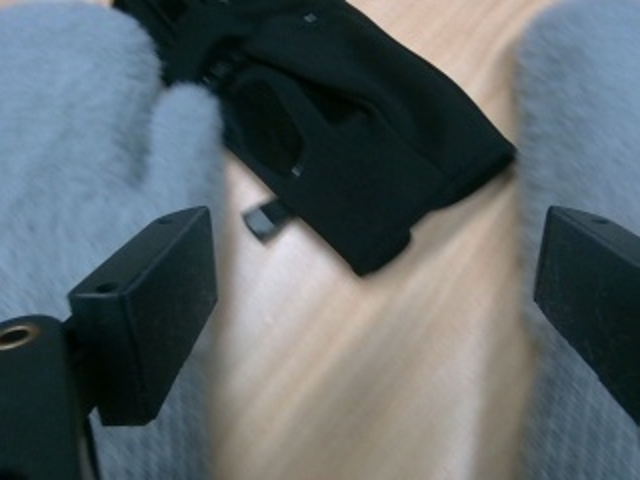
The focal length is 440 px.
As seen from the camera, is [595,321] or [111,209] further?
[111,209]

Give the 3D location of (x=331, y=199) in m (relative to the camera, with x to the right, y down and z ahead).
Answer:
(0.004, -0.015, 0.162)

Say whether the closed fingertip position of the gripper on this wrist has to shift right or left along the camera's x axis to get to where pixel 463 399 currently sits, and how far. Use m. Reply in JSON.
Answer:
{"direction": "right", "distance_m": 0.032}

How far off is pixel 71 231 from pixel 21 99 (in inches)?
2.56

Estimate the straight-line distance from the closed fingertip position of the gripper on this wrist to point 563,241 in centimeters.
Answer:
4.1

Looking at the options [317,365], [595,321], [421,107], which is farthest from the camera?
[421,107]

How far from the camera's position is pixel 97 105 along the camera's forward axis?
17.4 cm

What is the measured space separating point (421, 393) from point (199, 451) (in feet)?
0.242

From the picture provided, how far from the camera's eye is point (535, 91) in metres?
0.175

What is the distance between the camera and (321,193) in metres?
0.163

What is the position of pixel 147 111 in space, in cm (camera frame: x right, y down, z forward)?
(-7.0, -5.3, 18.2)

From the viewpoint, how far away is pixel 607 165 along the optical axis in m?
0.146

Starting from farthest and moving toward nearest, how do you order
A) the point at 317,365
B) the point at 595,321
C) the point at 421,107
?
1. the point at 421,107
2. the point at 317,365
3. the point at 595,321

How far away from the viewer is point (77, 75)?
18.0 centimetres

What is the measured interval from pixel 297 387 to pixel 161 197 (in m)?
0.084

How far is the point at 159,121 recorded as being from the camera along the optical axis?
18.0cm

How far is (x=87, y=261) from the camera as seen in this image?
0.147 m

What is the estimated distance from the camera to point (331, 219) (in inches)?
6.33

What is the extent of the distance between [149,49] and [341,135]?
0.098m

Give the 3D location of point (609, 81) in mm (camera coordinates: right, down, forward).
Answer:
(110, -61, 157)

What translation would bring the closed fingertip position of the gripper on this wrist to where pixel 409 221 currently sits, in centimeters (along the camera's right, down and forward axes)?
(1.5, -0.9, 4.3)

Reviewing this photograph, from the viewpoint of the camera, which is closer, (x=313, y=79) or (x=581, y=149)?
(x=581, y=149)

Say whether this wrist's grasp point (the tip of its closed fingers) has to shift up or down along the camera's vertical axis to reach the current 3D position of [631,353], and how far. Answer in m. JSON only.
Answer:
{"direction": "down", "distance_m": 0.018}

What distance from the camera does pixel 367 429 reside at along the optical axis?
14.4 centimetres

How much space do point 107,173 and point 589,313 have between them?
0.159 meters

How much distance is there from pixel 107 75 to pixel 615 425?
21.4cm
